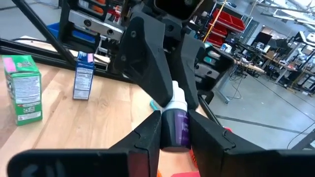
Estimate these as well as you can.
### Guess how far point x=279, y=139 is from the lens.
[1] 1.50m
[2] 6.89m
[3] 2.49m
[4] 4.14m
[3] 2.49m

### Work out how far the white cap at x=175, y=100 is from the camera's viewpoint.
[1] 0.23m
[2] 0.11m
[2] 0.11m

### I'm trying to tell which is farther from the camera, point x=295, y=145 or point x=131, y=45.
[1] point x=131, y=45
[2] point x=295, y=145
[2] point x=295, y=145

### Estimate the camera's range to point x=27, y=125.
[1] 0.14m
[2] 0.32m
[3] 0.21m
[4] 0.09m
[2] 0.32m

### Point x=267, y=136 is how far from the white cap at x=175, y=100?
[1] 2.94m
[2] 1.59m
[1] 2.94m

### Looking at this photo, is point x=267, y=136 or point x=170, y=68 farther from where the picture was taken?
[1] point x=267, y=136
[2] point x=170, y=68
[1] point x=267, y=136

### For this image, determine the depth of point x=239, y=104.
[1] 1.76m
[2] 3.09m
[2] 3.09m

